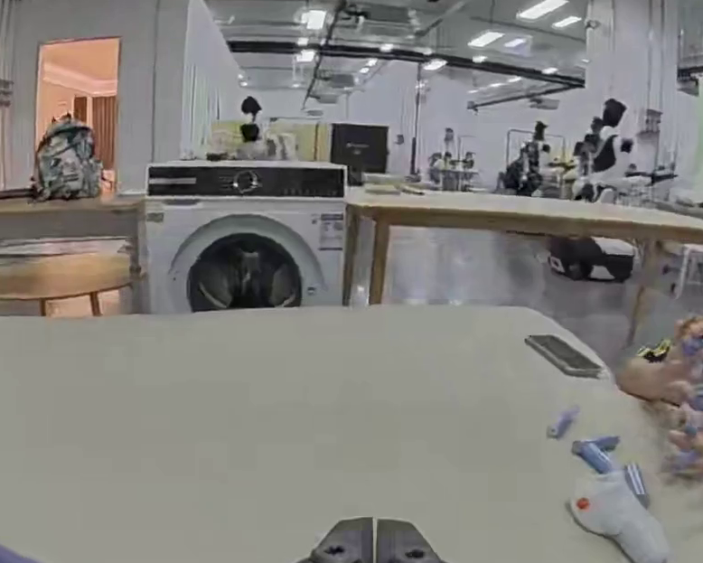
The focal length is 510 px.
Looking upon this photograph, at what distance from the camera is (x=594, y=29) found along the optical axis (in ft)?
19.50

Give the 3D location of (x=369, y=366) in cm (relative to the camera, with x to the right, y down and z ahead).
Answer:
(2.7, 13.0, 77.9)

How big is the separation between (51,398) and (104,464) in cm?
19.1

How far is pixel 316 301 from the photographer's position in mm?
1564

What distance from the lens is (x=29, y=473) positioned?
44.6 cm

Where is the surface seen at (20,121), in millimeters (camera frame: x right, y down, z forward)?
(-4253, -2072, 5541)

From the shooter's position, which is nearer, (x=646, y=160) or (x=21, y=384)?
(x=21, y=384)

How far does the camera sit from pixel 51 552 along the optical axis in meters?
0.35

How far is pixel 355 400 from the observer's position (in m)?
0.67

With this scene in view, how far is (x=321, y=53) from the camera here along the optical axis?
7.73 m

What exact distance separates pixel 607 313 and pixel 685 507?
3.17m

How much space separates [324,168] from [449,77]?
284.48 inches

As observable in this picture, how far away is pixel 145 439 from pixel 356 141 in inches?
306.28

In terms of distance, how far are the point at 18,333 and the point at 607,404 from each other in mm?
1004

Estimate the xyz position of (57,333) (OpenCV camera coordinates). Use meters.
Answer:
(-0.543, 0.092, 0.847)

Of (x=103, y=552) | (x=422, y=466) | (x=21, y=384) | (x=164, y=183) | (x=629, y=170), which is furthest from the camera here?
(x=629, y=170)

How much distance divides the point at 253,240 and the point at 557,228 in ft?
3.22

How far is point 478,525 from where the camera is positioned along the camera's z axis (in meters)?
0.42

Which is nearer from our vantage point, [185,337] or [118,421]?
[118,421]

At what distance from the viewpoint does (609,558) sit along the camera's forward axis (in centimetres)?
36.7

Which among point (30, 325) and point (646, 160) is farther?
point (646, 160)

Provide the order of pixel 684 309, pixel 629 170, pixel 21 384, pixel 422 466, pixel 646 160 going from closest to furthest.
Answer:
pixel 422 466 < pixel 21 384 < pixel 684 309 < pixel 629 170 < pixel 646 160

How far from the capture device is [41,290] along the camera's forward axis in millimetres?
1558
